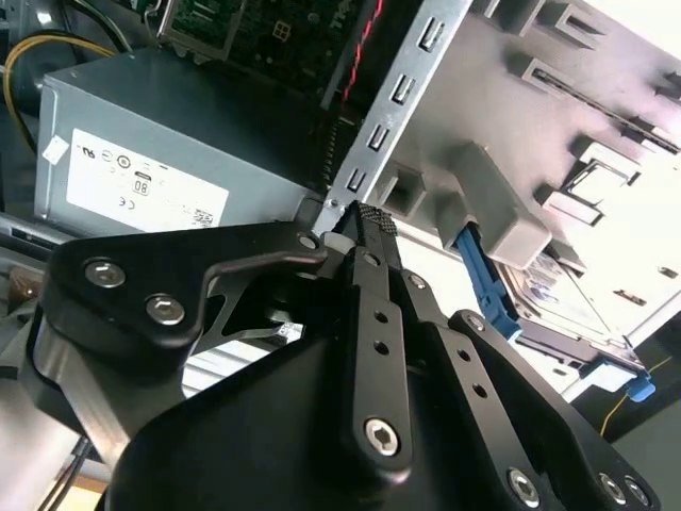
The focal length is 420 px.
- is the spot at pixel (x=140, y=379) behind the spot at pixel (x=479, y=21) depth-wise
Write 1 for yes and 0 for no.
- 0
- I need to know: is the spot at pixel (x=64, y=389) over 3 centimetres from the camera? Write 1 for yes and 0 for no.
- 1
- Please compute the straight-line distance between the spot at pixel (x=275, y=28) and the spot at pixel (x=64, y=389).
- Roughly 28 centimetres
- Find which of the spot at pixel (x=372, y=385) and the spot at pixel (x=275, y=28) lies farther from the camera.
- The spot at pixel (x=275, y=28)
- Let me know the depth of the spot at pixel (x=486, y=263).
- Roughly 30 centimetres
- What distance is there between the spot at pixel (x=479, y=21) and the spot at pixel (x=294, y=32)?
- Roughly 13 centimetres
- Estimate depth: the spot at pixel (x=294, y=32).
- Roughly 29 centimetres
